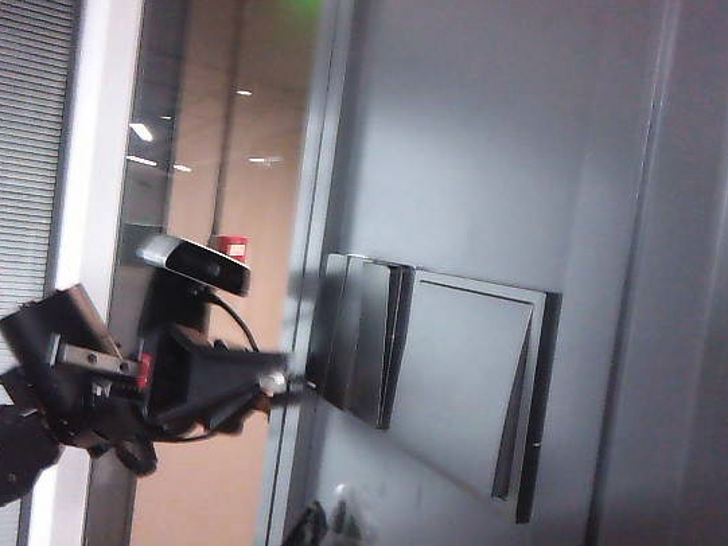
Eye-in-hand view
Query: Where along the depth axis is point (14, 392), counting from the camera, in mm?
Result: 430
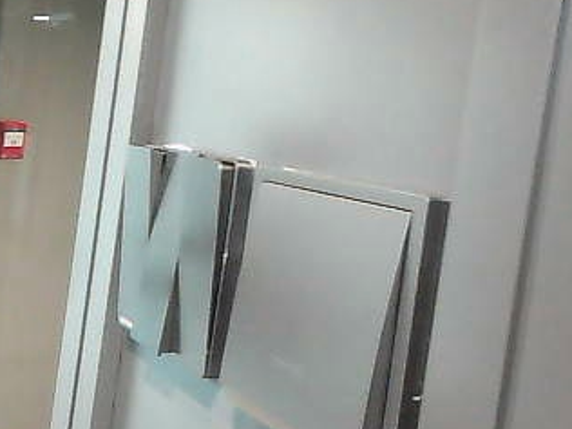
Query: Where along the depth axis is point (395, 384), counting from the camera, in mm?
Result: 248
